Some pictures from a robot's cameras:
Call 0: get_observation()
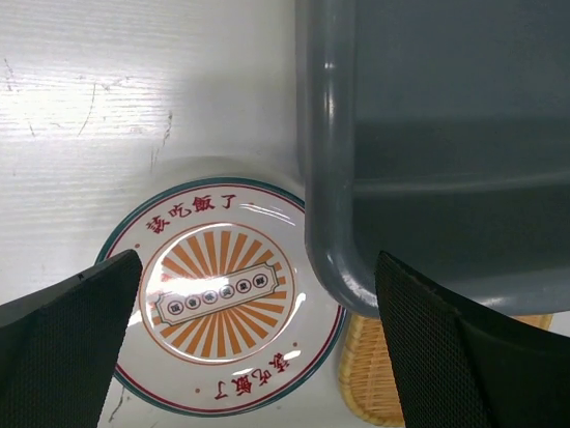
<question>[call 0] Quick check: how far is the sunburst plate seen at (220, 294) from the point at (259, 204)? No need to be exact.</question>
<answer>Roughly 3 inches in a straight line.</answer>
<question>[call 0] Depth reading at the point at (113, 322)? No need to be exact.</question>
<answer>Close to 5 inches.</answer>
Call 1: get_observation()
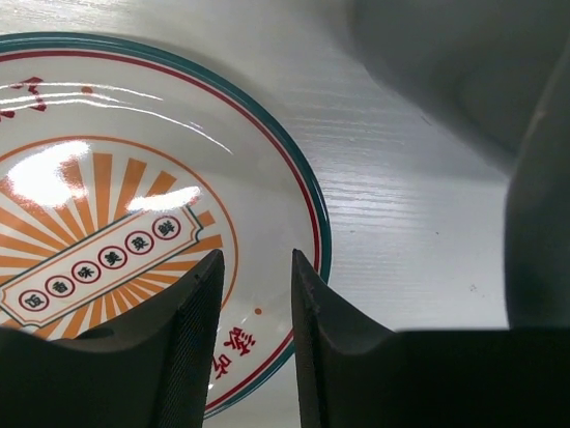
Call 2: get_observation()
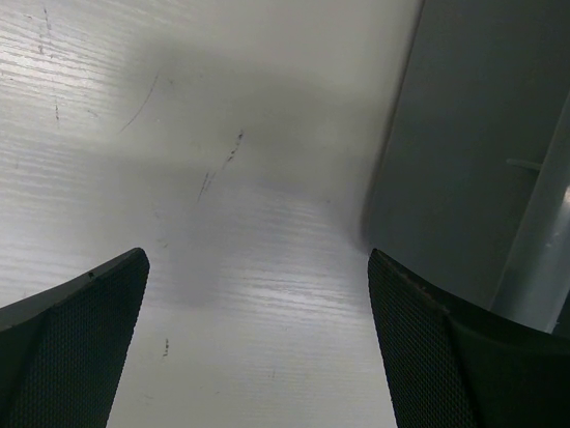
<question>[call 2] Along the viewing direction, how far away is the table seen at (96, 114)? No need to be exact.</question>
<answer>Approximately 8 inches.</answer>
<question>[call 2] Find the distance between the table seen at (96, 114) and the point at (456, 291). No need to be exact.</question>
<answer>Estimated: 7 inches.</answer>
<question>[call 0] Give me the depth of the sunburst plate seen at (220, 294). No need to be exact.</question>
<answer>I'd estimate 13 inches.</answer>
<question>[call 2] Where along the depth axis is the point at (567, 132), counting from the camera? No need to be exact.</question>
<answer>Its depth is about 5 inches.</answer>
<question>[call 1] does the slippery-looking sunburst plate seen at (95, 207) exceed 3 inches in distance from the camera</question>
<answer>yep</answer>
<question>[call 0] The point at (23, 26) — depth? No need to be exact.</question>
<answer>It's roughly 10 inches from the lens.</answer>
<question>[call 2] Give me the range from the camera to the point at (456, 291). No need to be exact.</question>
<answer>7 inches.</answer>
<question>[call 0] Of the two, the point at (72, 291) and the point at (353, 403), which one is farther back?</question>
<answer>The point at (353, 403).</answer>
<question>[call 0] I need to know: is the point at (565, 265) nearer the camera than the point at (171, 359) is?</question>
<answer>yep</answer>
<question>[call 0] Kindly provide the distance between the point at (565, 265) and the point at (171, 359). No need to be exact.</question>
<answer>That's roughly 11 inches.</answer>
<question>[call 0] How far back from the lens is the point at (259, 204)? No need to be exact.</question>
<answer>Its depth is about 12 inches.</answer>
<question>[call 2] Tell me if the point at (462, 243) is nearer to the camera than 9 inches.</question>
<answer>yep</answer>
